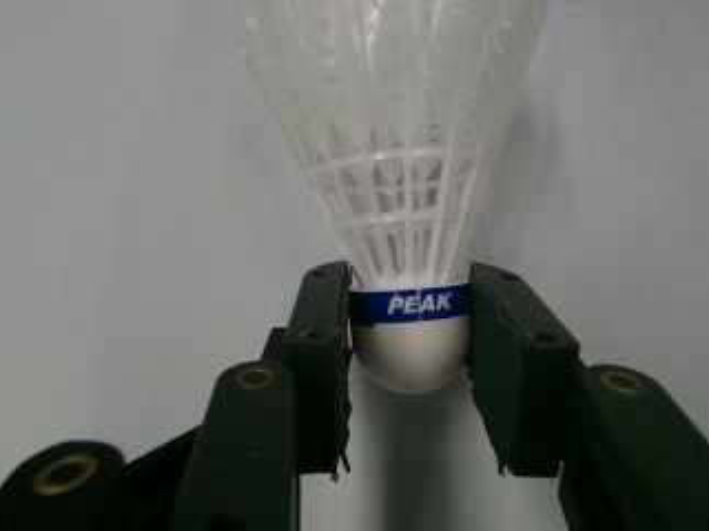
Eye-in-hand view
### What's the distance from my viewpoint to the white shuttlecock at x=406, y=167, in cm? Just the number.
7.2

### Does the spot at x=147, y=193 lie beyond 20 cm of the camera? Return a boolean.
False

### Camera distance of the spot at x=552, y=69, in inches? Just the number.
5.1

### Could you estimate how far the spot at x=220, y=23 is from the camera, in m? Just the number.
0.143

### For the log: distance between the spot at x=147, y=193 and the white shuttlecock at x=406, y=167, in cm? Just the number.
8.8

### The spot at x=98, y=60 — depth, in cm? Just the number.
14.4

